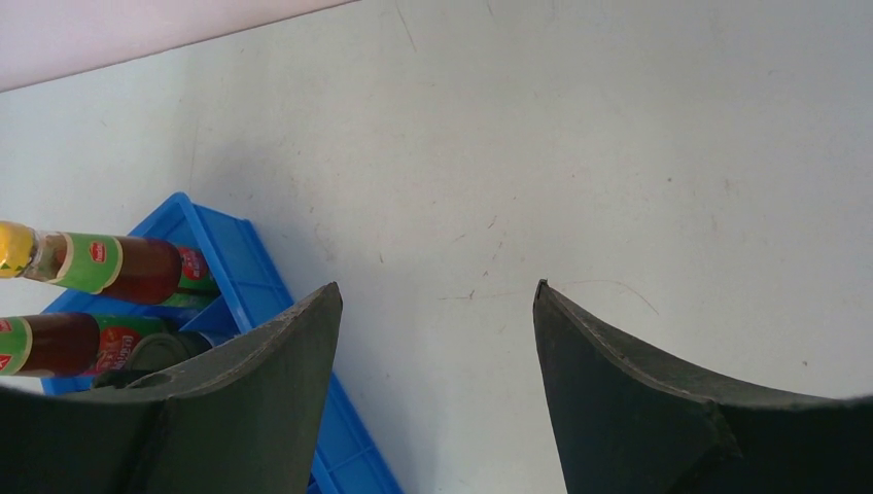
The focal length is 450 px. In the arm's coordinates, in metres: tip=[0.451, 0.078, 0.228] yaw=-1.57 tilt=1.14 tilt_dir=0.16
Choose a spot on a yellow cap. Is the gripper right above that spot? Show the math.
Yellow cap: at (16, 236)
Going straight down, the gripper lands at: (522, 326)
Offset right in the picture ≈ -0.262 m
Offset up in the picture ≈ 0.045 m
Picture right, in the arm's axes = (cos(yaw), sin(yaw)) = (cos(-1.57), sin(-1.57)) = (0.001, -1.000)
Picture up, in the arm's axes = (-sin(yaw), cos(yaw)) = (1.000, 0.001)
Move = offset right × picture right + offset up × picture up = -0.262 × (0.001, -1.000) + 0.045 × (1.000, 0.001) = (0.045, 0.262) m
Goal = tip + move = (0.451, 0.078) + (0.045, 0.262) = (0.496, 0.340) m
Distance to move = √(0.045² + 0.262²) = 0.266 m
Lined up (within 0.02 m)? 0.266 ≥ 0.02, so no
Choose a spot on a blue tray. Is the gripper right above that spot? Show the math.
Blue tray: at (350, 468)
Going straight down, the gripper lands at: (522, 326)
Offset right in the picture ≈ -0.121 m
Offset up in the picture ≈ -0.102 m
Picture right, in the arm's axes = (cos(yaw), sin(yaw)) = (cos(-1.57), sin(-1.57)) = (0.001, -1.000)
Picture up, in the arm's axes = (-sin(yaw), cos(yaw)) = (1.000, 0.001)
Move = offset right × picture right + offset up × picture up = -0.121 × (0.001, -1.000) + (-0.102) × (1.000, 0.001) = (-0.102, 0.121) m
Goal = tip + move = (0.451, 0.078) + (-0.102, 0.121) = (0.349, 0.199) m
Distance to move = √((-0.102)² + 0.121²) = 0.158 m
Lined up (within 0.02 m)? 0.158 ≥ 0.02, so no
